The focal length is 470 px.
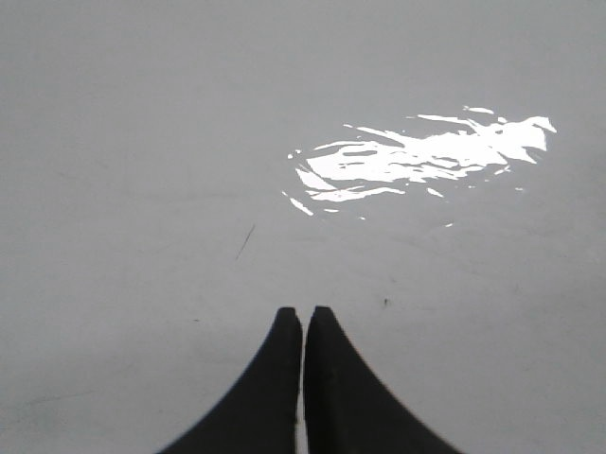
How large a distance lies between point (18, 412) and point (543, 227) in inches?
9.23

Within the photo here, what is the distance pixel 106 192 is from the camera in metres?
0.221

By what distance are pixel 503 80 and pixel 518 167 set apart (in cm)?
5.0

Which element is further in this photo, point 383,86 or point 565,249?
point 383,86

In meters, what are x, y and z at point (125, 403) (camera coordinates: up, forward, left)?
(-0.078, 0.188, 0.071)

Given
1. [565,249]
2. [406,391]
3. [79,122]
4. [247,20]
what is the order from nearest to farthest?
[406,391] → [565,249] → [79,122] → [247,20]

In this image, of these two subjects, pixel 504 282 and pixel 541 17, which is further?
pixel 541 17

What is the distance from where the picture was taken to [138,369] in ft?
0.634

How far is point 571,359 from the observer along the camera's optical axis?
0.630ft

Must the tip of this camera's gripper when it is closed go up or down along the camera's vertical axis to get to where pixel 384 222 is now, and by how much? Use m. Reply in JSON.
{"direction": "up", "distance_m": 0.026}

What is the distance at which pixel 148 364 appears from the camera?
0.636 feet

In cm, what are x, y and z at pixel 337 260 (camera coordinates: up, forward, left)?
(-2.4, 21.0, -1.5)

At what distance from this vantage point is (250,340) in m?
0.197

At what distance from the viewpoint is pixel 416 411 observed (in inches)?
7.31

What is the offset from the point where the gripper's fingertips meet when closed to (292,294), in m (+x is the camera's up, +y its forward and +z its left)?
(-0.005, 0.088, 0.005)

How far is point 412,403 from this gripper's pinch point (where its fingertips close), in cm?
9.4

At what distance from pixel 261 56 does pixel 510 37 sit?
134mm

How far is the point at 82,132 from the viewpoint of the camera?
0.232 meters

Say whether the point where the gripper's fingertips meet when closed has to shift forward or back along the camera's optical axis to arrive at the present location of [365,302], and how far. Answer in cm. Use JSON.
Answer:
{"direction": "forward", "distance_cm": 8.6}

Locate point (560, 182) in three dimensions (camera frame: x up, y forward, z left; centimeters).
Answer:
(1.2, 22.2, -12.1)

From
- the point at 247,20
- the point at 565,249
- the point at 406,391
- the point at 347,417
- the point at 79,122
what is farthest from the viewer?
the point at 247,20

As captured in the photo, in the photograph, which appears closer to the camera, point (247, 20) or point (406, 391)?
point (406, 391)

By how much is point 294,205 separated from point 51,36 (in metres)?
0.160

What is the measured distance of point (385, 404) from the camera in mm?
74

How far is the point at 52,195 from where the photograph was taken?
0.221 m

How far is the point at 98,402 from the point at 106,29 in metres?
0.185

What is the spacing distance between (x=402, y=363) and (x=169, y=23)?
0.208 meters
